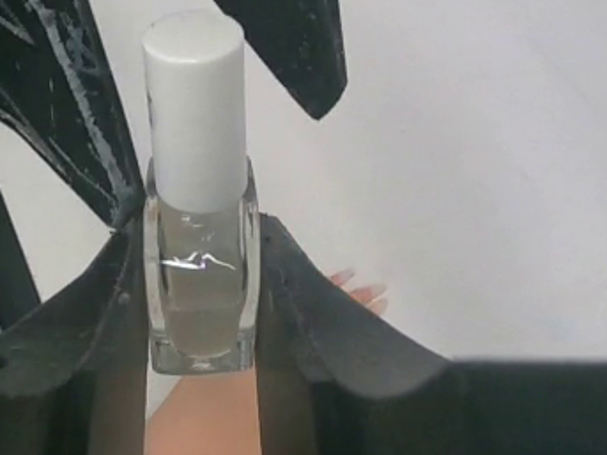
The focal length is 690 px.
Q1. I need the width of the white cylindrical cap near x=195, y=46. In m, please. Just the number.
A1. 0.015

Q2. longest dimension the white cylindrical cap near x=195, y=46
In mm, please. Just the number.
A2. 34

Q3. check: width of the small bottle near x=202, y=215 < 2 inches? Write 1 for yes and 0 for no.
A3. 1

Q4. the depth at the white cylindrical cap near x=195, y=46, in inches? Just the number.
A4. 4.1

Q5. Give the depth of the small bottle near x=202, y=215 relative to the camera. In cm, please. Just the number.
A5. 11.9

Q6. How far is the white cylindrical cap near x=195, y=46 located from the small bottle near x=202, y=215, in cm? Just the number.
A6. 3.1

